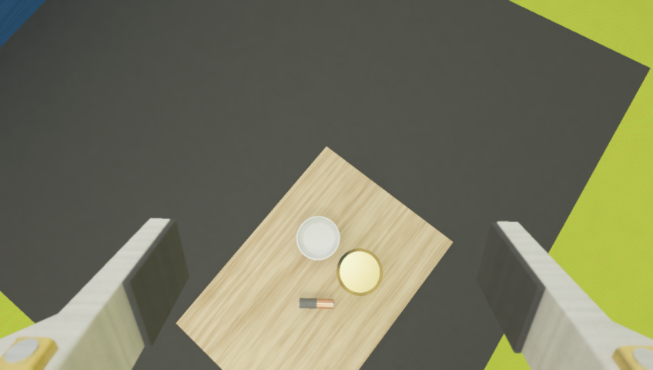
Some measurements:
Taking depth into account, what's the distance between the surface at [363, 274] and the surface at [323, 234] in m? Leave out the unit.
0.153
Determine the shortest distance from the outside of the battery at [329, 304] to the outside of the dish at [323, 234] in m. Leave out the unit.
0.055
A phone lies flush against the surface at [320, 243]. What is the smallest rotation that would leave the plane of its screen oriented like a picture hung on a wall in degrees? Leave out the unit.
90
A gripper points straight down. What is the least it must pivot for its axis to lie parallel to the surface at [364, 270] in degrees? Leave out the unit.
90
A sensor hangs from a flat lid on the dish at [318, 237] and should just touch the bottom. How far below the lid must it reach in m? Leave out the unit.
0.014
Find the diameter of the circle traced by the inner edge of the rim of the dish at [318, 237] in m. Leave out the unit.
0.062
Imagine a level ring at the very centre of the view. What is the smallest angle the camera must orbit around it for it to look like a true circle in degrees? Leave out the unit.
14
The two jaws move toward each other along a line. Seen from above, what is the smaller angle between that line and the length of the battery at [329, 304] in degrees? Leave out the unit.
1
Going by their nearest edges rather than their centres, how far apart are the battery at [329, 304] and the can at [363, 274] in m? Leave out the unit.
0.026
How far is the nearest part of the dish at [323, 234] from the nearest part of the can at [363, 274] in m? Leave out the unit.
0.017
